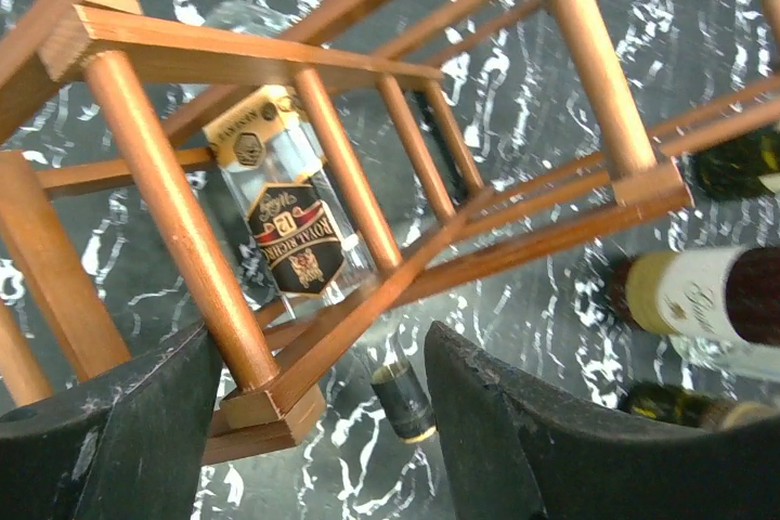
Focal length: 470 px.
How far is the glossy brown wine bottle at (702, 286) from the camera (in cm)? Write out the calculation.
Actual size ≈ 7.0 cm
Edges: (702, 249), (702, 337)
Apparent size = 337 - 249 = 88 px
Distance from the camera = focal length * actual size / apparent size = 470 * 7.0 / 88 = 37.4 cm
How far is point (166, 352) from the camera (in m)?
0.11
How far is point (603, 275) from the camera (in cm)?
44.1
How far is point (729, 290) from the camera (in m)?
0.34
